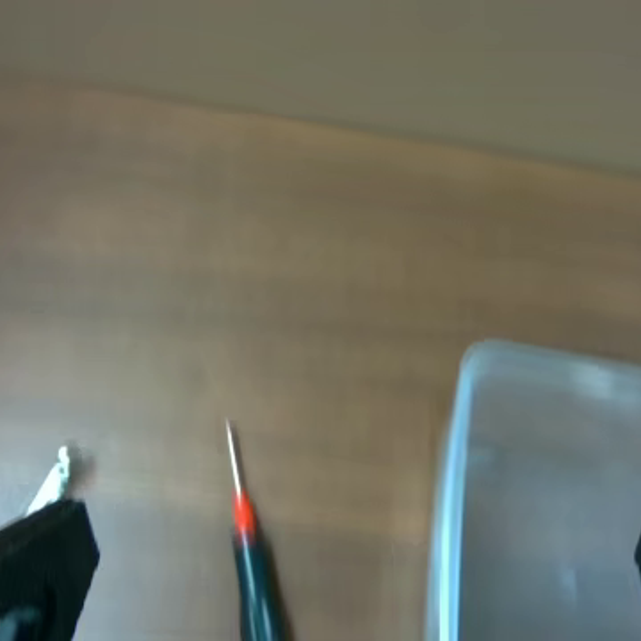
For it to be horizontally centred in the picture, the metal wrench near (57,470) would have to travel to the right.
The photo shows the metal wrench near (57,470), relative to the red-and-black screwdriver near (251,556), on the left.
